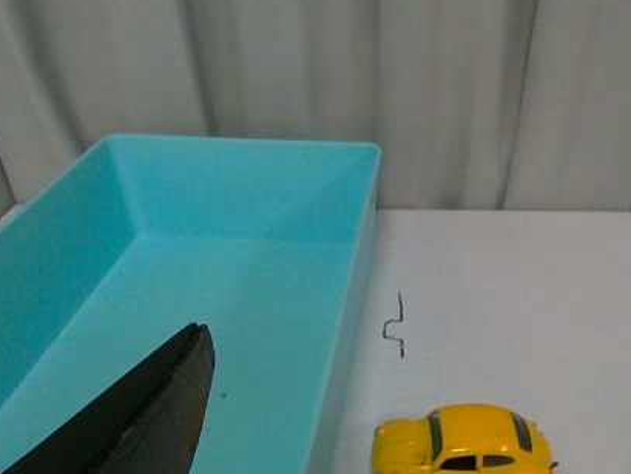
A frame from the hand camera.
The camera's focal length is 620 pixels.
how should the end effector move to reach the toy at (469, 451), relative to itself Answer: 32 mm right, then 219 mm down, then 145 mm forward
